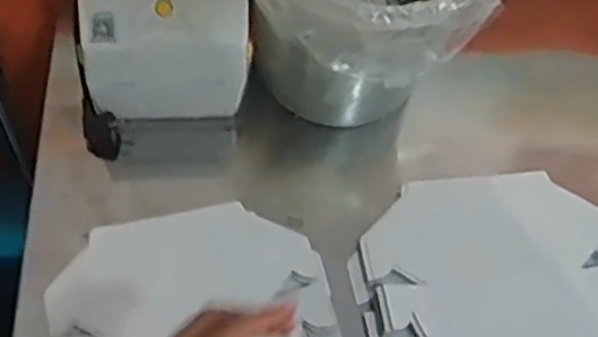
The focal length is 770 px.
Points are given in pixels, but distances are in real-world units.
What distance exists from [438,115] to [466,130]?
6.0 cm

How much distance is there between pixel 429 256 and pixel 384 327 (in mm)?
93

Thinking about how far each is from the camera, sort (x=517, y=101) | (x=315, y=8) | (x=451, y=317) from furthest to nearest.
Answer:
1. (x=517, y=101)
2. (x=451, y=317)
3. (x=315, y=8)

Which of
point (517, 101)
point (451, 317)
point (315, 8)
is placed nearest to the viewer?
point (315, 8)

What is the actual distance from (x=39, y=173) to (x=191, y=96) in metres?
0.200

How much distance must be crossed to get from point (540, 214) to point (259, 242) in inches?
12.56

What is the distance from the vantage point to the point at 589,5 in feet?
3.720

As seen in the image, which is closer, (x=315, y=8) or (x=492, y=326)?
(x=315, y=8)

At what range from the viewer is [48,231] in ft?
2.779

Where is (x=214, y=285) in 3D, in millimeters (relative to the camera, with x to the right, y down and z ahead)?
(-84, 116, 751)

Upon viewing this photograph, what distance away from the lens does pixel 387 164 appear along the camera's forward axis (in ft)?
3.500

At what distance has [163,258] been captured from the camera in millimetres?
752

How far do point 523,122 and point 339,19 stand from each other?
0.764 meters

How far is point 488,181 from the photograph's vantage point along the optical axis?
0.876 metres

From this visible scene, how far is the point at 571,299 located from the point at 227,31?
1.512 feet

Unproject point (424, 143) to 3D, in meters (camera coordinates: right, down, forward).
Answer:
(0.231, -0.044, 1.470)

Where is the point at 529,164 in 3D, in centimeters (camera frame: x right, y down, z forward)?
(42.5, -0.4, 147.8)

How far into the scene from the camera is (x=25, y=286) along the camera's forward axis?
790 millimetres

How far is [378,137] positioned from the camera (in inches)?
40.38

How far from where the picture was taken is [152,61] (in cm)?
80.3

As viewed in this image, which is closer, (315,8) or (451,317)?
(315,8)

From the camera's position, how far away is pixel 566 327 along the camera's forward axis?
82.6 cm
